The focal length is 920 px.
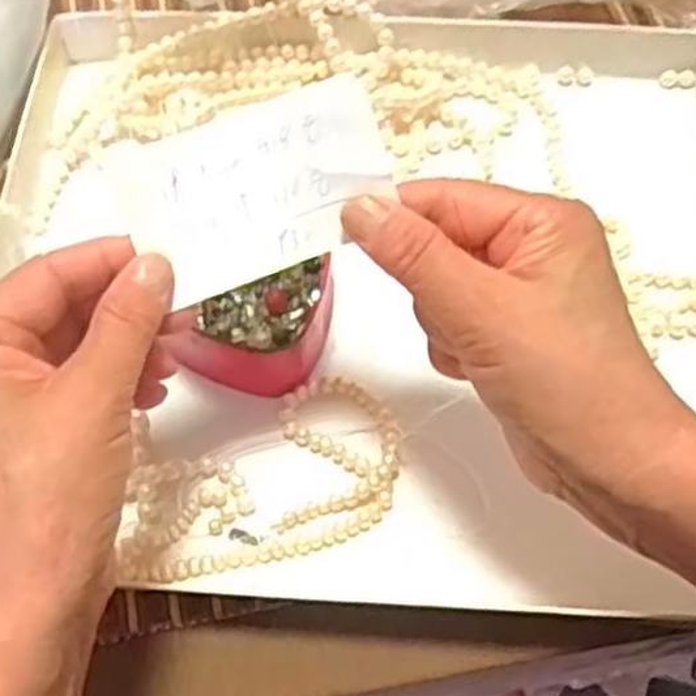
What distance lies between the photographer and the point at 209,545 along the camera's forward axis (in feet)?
1.204

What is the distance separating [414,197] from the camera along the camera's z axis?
312mm

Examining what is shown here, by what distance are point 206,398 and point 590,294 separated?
7.01 inches

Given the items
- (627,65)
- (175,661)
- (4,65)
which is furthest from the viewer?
(627,65)

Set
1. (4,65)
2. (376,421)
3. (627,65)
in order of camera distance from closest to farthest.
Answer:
(376,421) → (4,65) → (627,65)

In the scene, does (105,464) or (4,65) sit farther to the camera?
(4,65)

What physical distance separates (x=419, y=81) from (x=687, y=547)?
287 mm

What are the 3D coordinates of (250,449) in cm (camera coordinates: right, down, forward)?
(-4.1, 4.3, 38.4)

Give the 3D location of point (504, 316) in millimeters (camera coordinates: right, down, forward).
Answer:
(47, -9, 284)

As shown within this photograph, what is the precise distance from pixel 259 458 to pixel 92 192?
0.542ft

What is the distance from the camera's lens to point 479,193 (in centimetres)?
30.7

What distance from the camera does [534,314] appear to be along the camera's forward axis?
0.930 feet

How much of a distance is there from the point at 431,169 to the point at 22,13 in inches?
8.46

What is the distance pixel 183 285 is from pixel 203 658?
0.480 feet

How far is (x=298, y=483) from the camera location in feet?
1.246

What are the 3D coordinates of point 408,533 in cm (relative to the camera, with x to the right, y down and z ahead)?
(2.4, 7.5, 37.4)

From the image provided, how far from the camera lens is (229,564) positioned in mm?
365

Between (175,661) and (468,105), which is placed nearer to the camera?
(175,661)

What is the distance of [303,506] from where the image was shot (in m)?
0.373

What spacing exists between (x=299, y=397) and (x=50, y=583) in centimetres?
16.2

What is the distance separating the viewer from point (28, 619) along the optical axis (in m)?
0.247

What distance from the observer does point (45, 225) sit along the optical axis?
44.3 centimetres

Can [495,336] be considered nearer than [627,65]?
Yes
